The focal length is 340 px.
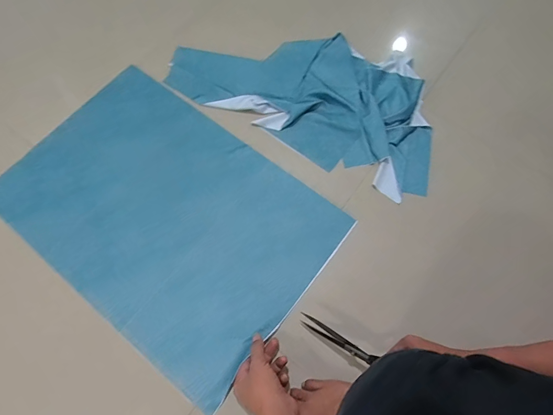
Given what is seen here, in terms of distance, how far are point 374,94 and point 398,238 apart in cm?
31.3

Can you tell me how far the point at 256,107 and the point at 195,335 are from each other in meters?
0.48

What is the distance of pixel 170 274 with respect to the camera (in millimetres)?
648

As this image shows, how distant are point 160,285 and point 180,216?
0.14m

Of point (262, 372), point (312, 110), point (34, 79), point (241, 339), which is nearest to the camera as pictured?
point (262, 372)

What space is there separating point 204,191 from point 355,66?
1.436 ft

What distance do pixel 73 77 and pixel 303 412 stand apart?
1700mm

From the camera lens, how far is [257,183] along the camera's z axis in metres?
0.69

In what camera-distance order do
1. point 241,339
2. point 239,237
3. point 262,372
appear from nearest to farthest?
1. point 262,372
2. point 241,339
3. point 239,237

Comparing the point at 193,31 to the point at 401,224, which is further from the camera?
the point at 193,31

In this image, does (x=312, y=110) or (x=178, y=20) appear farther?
(x=178, y=20)

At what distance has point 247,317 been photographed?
62.6 cm

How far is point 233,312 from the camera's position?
630 millimetres

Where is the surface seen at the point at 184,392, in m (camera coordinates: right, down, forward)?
(-0.156, 0.311, 0.571)

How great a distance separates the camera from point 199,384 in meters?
0.58

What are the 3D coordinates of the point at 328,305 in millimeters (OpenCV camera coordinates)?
(95, 179, 619)

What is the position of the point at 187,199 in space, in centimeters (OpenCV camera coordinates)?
(-17.9, -1.5, 67.9)

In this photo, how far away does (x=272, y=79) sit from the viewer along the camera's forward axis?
2.558 ft

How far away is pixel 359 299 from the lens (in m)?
0.62

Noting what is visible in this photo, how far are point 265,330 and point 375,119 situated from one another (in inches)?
18.85

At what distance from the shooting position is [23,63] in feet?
4.76

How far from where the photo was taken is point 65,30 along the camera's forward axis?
148.6cm

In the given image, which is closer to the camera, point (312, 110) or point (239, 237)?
point (239, 237)
